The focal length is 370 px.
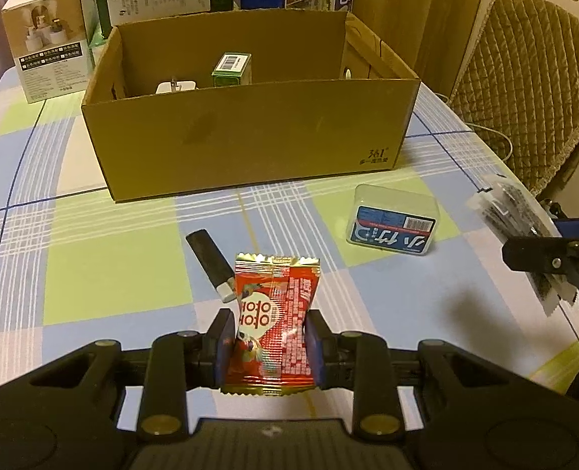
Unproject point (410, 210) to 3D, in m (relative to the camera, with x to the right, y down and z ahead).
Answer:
(0.113, -0.022, 0.337)

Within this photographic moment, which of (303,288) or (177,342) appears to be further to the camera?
(303,288)

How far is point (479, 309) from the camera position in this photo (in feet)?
1.103

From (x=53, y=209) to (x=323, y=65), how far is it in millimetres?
437

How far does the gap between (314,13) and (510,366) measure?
1.647 ft

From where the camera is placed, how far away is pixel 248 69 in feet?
1.276

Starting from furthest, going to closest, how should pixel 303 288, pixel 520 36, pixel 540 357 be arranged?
pixel 520 36, pixel 540 357, pixel 303 288

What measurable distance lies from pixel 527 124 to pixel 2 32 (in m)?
1.901

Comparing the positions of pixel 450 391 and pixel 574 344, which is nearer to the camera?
pixel 450 391

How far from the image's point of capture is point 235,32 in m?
0.467

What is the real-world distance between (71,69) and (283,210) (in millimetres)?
434

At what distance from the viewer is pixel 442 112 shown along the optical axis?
1.828ft

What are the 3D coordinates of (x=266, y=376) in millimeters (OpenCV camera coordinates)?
(-9, 58, 146)

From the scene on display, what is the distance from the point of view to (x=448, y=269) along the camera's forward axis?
36.5 cm

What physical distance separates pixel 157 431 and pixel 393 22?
1.029 meters

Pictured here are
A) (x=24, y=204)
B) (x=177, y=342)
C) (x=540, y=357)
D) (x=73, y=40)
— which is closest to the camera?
(x=177, y=342)

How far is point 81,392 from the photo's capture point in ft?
0.213

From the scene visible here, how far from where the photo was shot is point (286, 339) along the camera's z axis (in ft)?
0.503

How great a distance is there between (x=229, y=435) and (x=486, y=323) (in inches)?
13.44

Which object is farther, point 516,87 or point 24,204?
point 516,87

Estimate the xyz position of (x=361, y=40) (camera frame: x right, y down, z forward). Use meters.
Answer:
(0.099, -0.261, 0.451)

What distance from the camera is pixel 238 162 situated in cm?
38.7

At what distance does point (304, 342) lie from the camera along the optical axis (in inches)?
5.91
